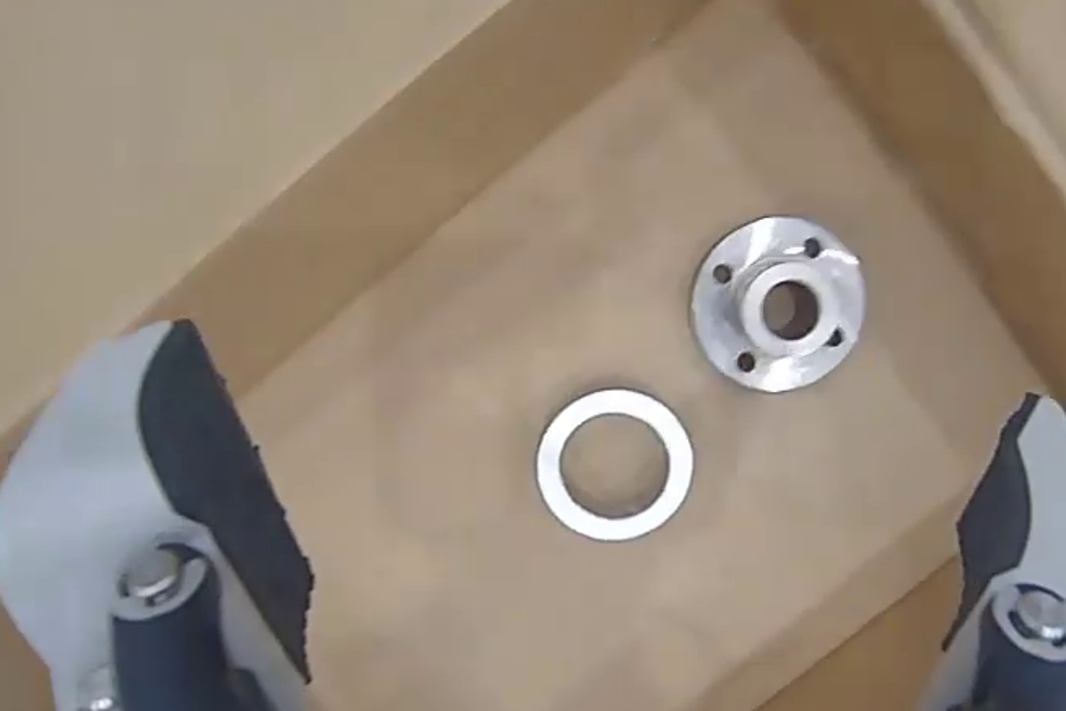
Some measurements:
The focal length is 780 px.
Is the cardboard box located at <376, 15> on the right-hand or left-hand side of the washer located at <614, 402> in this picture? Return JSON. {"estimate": "left"}
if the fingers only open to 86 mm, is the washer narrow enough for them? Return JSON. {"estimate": true}
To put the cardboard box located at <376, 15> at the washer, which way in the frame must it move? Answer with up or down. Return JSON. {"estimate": "down"}
